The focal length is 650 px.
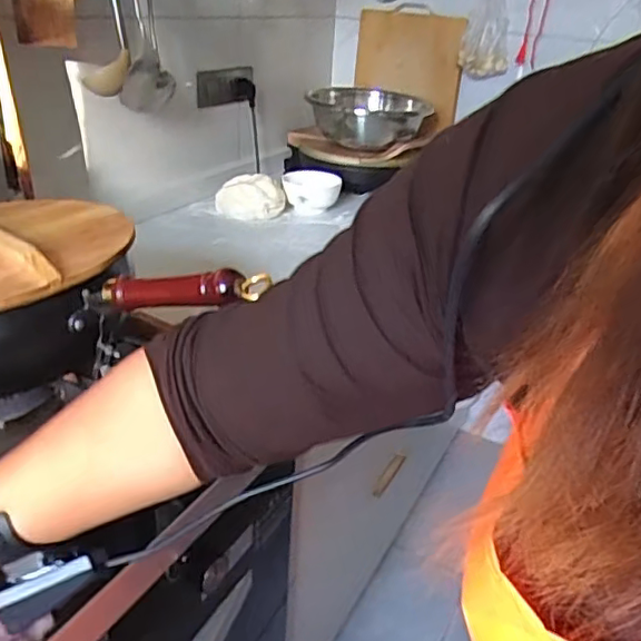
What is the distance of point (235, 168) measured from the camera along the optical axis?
1.54m

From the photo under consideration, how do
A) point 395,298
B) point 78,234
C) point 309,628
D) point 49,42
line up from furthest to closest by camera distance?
point 309,628 → point 49,42 → point 78,234 → point 395,298

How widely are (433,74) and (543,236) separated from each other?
61.68 inches

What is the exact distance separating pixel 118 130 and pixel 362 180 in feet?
1.99

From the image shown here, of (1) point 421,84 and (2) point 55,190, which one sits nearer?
(2) point 55,190

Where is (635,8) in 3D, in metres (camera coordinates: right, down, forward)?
(0.718, -0.711, 1.462)

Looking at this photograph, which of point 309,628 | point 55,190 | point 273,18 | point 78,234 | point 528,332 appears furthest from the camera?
point 273,18

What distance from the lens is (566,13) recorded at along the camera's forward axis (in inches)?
58.37

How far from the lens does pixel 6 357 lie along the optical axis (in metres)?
0.59

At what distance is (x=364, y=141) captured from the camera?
59.99 inches

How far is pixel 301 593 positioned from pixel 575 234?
136.9cm

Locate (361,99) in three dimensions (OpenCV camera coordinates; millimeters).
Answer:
(105, -570, 1670)

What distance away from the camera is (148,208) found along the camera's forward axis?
52.33 inches

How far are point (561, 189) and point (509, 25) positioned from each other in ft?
4.95

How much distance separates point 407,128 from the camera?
5.030 ft

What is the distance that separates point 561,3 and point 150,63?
3.158 feet

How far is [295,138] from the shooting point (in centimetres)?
169.9

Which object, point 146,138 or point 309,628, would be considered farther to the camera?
point 309,628

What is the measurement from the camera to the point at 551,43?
151.1cm

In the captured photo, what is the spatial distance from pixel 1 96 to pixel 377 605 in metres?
1.27

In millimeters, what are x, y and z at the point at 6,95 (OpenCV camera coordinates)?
(-484, -347, 1004)

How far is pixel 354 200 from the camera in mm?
1501

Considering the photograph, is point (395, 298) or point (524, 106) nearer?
point (524, 106)
